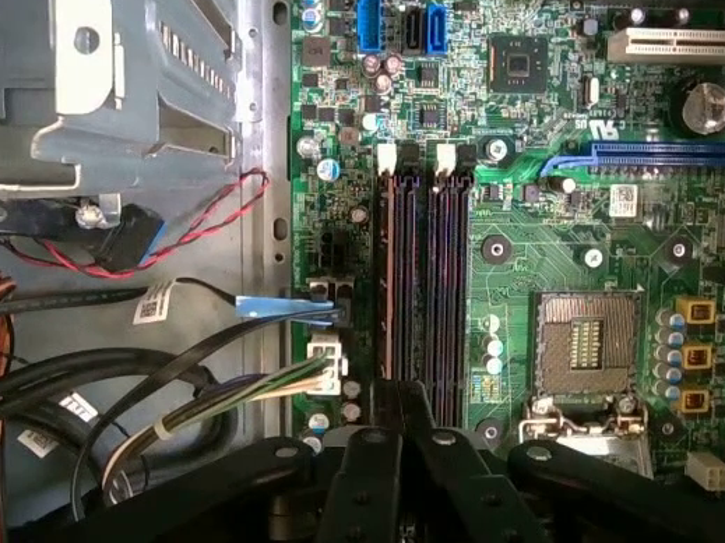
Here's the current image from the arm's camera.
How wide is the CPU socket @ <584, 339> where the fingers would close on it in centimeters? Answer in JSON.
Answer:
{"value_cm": 4.1}
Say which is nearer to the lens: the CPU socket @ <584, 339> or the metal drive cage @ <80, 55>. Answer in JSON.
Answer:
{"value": "metal drive cage"}
